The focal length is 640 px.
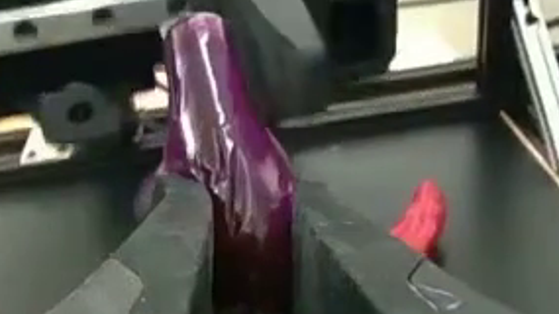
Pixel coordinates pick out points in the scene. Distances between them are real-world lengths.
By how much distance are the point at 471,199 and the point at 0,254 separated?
36.7 cm

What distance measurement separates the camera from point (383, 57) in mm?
187

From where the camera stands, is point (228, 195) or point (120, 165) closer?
point (228, 195)

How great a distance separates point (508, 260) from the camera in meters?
0.45

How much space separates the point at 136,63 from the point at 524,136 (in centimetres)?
45.9

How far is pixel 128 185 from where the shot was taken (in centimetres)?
55.2

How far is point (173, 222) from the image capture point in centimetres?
8.5

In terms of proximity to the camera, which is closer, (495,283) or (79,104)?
(79,104)

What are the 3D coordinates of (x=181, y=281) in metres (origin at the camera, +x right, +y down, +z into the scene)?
(-0.011, 0.013, 0.069)

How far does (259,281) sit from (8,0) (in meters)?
0.10

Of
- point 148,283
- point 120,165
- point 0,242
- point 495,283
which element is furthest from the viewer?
point 120,165

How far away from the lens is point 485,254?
0.46m

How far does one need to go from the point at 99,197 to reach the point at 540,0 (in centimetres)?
40.4

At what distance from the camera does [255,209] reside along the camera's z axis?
10.1 cm

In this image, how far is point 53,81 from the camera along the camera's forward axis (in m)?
0.17

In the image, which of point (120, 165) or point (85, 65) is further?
point (120, 165)

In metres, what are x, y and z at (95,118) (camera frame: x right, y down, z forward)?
(-0.053, -0.011, 0.178)

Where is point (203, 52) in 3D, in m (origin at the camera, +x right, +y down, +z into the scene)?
(-0.014, -0.019, 0.110)

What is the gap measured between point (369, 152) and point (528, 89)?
137 millimetres

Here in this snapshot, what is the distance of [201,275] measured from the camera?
73mm

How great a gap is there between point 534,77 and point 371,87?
5.77 inches

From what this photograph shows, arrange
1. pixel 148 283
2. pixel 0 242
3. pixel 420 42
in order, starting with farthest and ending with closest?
pixel 420 42, pixel 0 242, pixel 148 283

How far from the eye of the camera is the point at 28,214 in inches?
20.90
